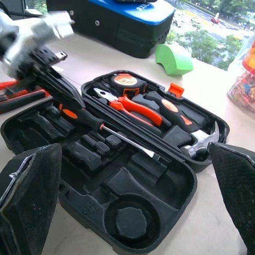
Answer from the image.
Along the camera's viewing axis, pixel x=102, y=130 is 30.6 cm out.
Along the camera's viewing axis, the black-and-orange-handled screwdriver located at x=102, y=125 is 30.9 cm out.
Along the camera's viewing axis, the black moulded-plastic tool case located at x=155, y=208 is 22.6 cm out.
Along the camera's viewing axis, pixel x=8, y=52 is 24.8 cm out.
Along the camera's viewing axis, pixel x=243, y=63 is 44.3 cm out.
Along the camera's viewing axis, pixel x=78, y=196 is 21.7 cm out.
